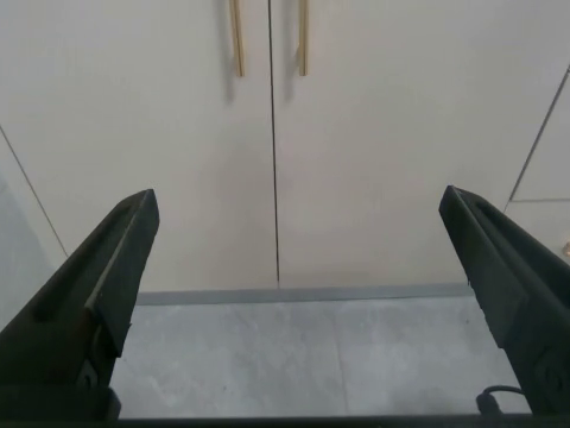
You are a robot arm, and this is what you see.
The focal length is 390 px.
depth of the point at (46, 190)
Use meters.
0.627 m.

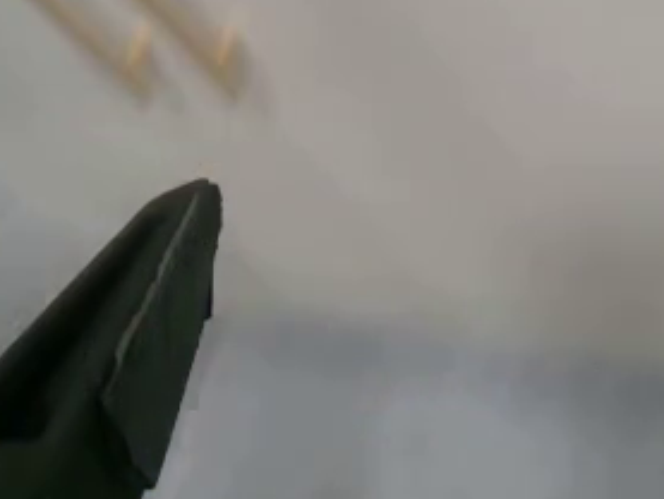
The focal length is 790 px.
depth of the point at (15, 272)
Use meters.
0.947 m.

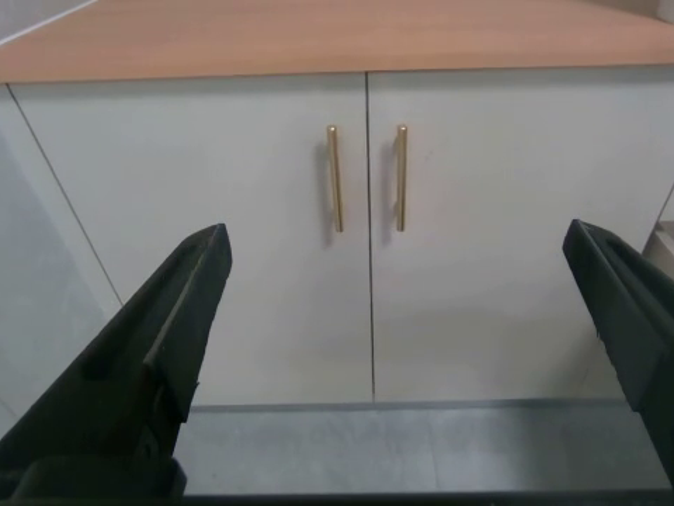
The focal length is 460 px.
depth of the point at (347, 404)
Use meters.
1.002 m.

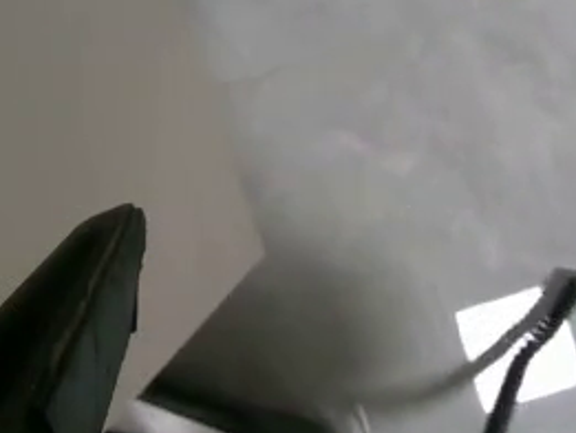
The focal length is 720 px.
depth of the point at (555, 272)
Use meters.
0.742 m.

